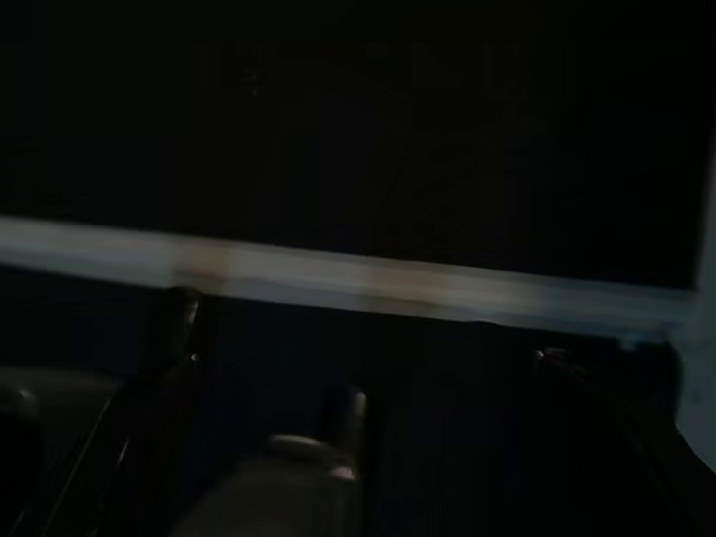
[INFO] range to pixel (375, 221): 639 millimetres.
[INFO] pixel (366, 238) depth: 637 millimetres.
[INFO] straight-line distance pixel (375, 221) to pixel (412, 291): 87 millimetres.
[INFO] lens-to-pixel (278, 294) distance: 639 millimetres.
